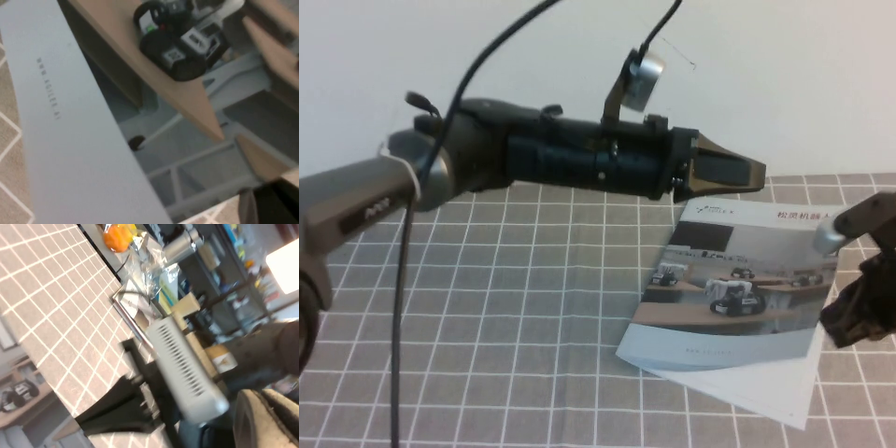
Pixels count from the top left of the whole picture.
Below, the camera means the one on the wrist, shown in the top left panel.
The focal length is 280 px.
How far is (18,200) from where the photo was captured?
0.726 feet

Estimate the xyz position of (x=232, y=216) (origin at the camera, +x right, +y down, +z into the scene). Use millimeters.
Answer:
(60, 70, 204)

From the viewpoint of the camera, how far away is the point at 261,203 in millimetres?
91

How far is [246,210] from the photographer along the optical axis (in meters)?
0.11

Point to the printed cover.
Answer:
(94, 140)

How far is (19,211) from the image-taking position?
0.723 feet

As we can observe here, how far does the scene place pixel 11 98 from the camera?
9.01 inches

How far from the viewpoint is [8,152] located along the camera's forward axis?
0.741 feet

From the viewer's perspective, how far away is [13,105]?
0.23m

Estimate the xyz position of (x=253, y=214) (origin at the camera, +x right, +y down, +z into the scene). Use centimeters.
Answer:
(3.6, 3.3, 9.8)

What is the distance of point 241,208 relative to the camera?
0.380 ft
